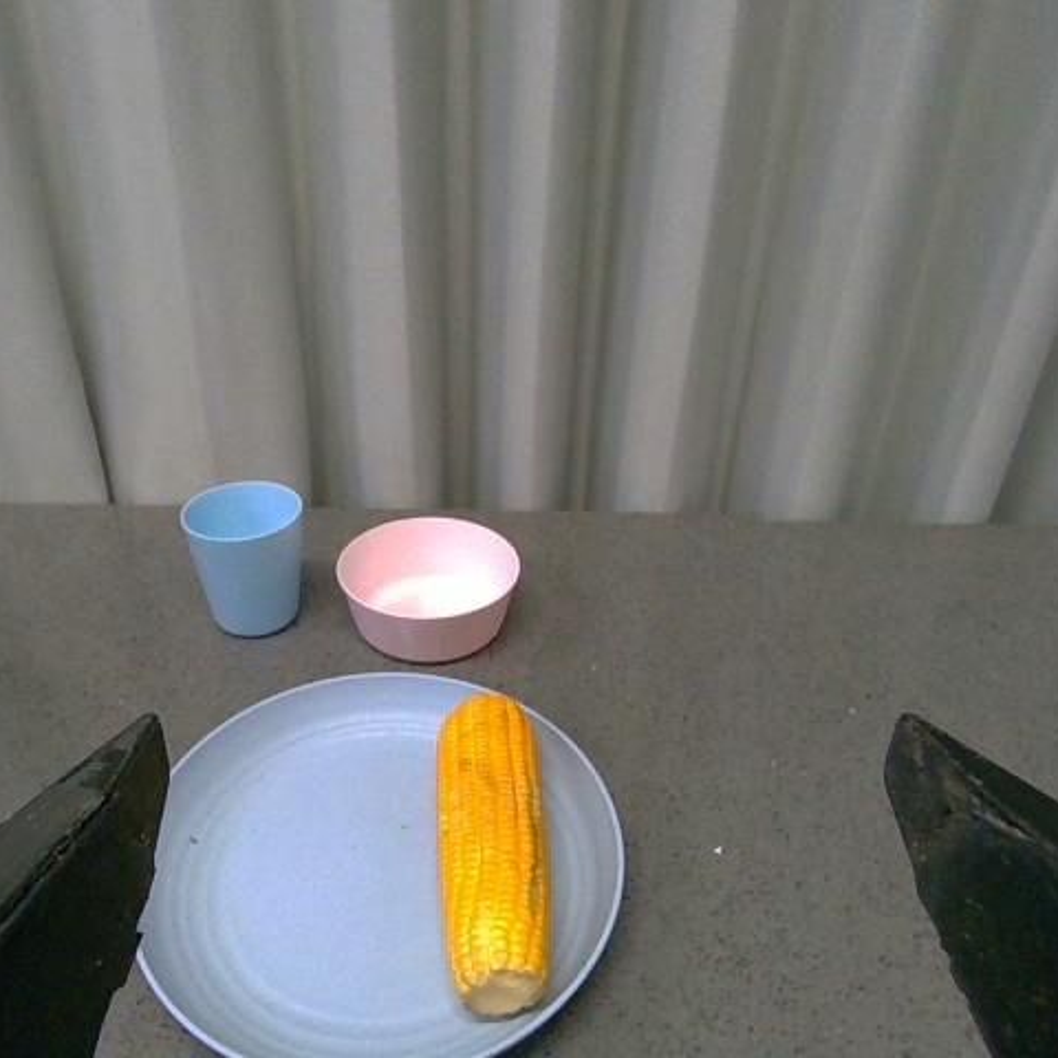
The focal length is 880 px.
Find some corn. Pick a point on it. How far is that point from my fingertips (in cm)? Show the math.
Where the fingertips would meet: pixel (506, 736), depth ~ 10.0 cm
Corn: pixel (492, 838), depth ~ 37.3 cm
Forward = object depth - fingertip depth = 37.3 - 10.0 = 27.3 cm
Right of the fingertips ~ 1.6 cm
Down from the fingertips ~ 10.5 cm
Distance = sqrt(forward**2 + right**2 + down**2) = sqrt(27.3**2 + 1.6**2 + 10.5**2) = 29.3 cm
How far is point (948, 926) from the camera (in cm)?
8.9
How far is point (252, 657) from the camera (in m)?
0.56
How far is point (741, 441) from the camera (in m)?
0.72
